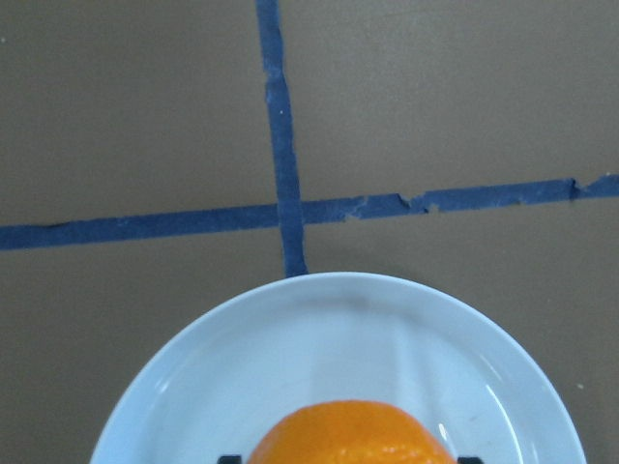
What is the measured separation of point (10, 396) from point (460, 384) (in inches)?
6.97

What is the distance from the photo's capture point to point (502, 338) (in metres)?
0.170

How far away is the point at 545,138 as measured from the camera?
0.195 m

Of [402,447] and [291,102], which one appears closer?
[402,447]

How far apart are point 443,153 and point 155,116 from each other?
122 millimetres

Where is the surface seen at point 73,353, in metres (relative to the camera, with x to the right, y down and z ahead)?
(-0.093, 0.048, 0.175)

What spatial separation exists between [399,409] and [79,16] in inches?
8.16

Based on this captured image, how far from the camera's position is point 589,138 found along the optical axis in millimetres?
197

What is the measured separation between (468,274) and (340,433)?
0.085 metres

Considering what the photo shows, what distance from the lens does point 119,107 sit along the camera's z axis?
184 mm

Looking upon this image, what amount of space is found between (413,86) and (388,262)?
77 millimetres

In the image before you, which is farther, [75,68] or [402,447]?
[75,68]

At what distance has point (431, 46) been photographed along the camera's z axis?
0.195 meters

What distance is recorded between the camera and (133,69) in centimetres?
18.6

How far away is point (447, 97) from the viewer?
19.4 cm

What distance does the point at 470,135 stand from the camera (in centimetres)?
19.3

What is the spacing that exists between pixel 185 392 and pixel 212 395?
0.010 metres

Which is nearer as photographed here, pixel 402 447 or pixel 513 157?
pixel 402 447

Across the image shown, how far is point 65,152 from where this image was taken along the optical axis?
0.182 metres

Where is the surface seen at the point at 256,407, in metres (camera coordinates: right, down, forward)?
(-0.021, 0.070, 0.176)

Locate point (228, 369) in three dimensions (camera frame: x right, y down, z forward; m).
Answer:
(-0.032, 0.054, 0.172)
